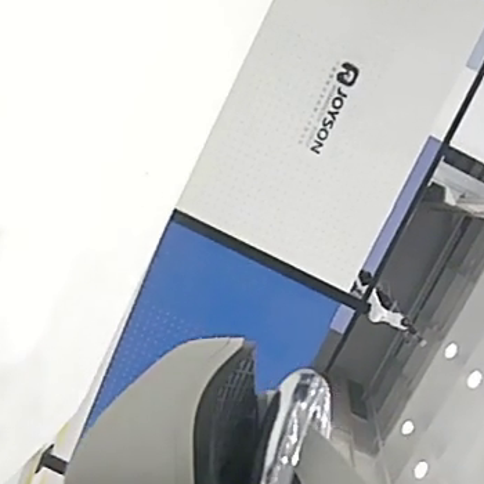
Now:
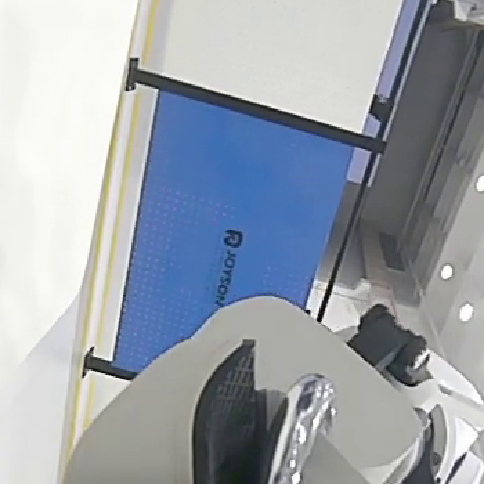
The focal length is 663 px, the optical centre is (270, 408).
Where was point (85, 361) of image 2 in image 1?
[41, 459]
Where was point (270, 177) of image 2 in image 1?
[258, 315]
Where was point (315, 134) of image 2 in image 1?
[307, 286]
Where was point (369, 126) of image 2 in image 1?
[357, 288]
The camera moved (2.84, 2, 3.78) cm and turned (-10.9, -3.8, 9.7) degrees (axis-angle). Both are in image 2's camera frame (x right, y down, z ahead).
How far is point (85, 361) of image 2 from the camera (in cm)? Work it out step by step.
Match in image 1: (41, 459)
Lens distortion: small
Without the rotation = (41, 459) rotated by (10.9, 3.8, -9.7) degrees = (90, 367)
Parallax in y = 367 - 361 = 6 px, too small to triangulate
Estimated depth ≈ 392.5 cm
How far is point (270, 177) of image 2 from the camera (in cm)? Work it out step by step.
Match in image 1: (258, 315)
Lens distortion: small
Without the rotation = (258, 315) rotated by (10.9, 3.8, -9.7) degrees = (275, 182)
Parallax in x = 275 - 270 = 5 px, too small to triangulate
Estimated depth ≈ 329.5 cm
